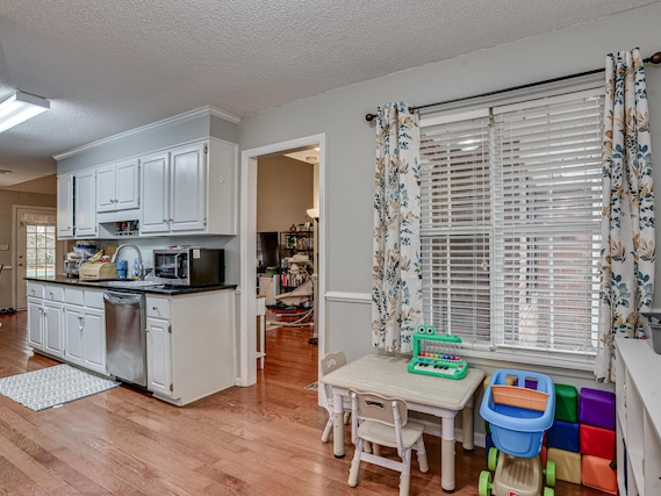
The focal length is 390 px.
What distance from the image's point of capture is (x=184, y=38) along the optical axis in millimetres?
2367

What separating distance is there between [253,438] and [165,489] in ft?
2.12

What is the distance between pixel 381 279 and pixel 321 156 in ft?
3.77

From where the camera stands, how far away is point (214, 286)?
3605 millimetres

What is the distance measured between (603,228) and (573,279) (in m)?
0.34

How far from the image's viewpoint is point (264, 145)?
3543 mm

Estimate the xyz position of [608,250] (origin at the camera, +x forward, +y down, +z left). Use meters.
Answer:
(1.97, 0.01, -1.45)

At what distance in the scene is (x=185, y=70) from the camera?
9.11 ft

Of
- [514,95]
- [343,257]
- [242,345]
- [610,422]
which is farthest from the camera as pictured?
[242,345]

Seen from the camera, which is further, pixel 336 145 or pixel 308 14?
pixel 336 145

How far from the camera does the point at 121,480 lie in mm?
2193

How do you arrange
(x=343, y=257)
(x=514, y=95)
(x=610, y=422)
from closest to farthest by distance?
(x=610, y=422), (x=514, y=95), (x=343, y=257)

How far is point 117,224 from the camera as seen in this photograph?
4.73 meters

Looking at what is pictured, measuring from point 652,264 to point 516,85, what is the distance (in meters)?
1.27

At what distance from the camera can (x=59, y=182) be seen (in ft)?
17.1

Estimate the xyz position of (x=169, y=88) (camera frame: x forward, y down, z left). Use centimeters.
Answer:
(310, -126, 127)

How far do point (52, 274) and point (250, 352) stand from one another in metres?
7.27

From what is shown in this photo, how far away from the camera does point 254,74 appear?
112 inches

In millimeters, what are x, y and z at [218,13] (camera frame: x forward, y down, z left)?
(2109, -1266, 599)

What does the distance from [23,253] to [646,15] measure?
400 inches

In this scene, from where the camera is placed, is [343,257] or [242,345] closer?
[343,257]

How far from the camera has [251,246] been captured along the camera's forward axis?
370 centimetres
